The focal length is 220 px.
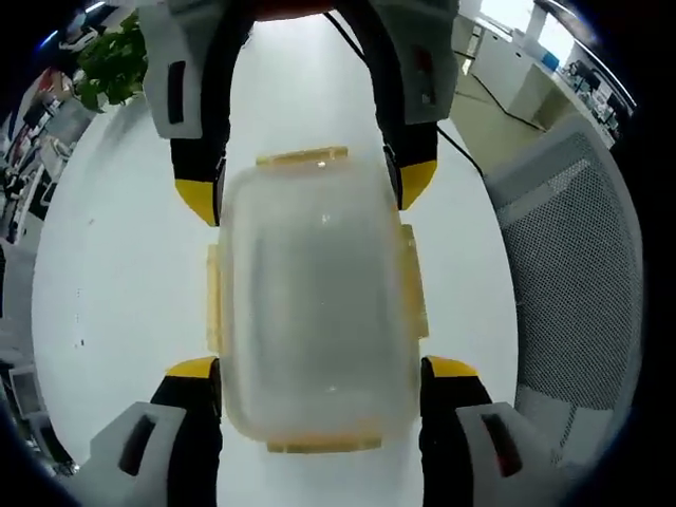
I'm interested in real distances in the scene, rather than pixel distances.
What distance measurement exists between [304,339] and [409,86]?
161 mm

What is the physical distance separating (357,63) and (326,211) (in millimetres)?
335

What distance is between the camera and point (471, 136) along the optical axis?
1261mm

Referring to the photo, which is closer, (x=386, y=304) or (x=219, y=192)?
(x=219, y=192)

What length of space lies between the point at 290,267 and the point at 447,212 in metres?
0.161

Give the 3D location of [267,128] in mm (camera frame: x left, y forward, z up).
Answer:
(80, 240, 160)

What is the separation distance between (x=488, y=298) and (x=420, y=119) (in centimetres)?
18.3

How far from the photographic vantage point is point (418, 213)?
203 millimetres

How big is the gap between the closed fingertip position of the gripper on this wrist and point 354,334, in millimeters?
35

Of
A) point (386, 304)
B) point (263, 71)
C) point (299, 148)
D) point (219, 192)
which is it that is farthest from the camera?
point (263, 71)

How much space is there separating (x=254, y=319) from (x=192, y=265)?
9.6 cm

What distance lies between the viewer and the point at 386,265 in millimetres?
166

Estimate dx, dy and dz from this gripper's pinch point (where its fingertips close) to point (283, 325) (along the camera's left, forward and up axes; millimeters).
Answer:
(33, 31, 0)

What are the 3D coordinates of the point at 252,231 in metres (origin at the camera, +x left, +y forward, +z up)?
(0.063, 0.171, 0.019)

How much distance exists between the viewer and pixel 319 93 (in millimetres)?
260

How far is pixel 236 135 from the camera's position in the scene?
0.239 meters

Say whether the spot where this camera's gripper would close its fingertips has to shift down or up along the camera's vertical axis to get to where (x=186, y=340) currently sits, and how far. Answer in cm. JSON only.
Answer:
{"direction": "down", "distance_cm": 3.1}

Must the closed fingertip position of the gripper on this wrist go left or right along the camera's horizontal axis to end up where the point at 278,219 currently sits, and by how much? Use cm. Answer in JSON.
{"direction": "left", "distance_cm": 4.1}

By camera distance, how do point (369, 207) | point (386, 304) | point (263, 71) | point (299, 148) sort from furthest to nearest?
point (263, 71), point (299, 148), point (369, 207), point (386, 304)

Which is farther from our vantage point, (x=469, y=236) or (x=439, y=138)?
(x=439, y=138)

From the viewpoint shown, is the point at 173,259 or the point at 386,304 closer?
the point at 386,304

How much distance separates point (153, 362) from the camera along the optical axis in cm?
16.1

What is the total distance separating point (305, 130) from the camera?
23.6 cm

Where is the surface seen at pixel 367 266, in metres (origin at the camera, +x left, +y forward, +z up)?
(-0.026, 0.167, -0.008)

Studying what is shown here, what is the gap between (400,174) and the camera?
4.00 inches

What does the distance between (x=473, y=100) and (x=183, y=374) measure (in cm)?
247.0

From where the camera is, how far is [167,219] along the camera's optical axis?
207mm
